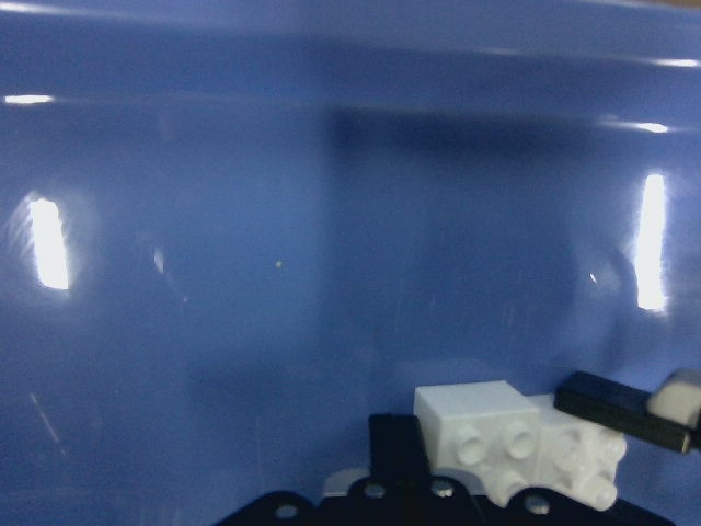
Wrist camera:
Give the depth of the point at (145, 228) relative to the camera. 12.9 cm.
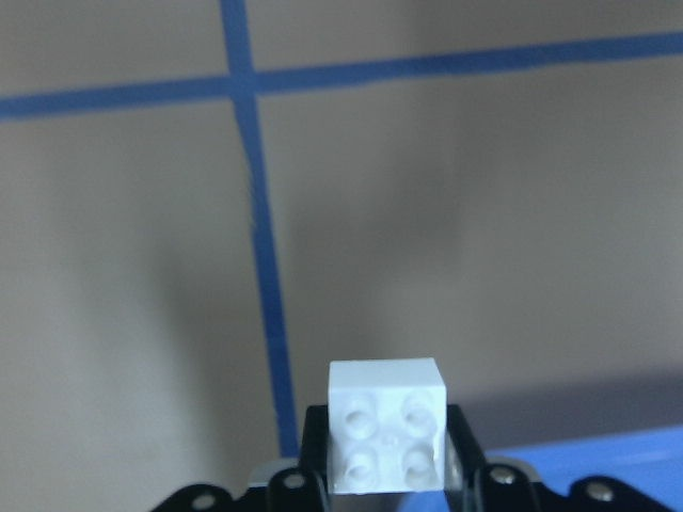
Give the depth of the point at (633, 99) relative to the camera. 21.6 cm.
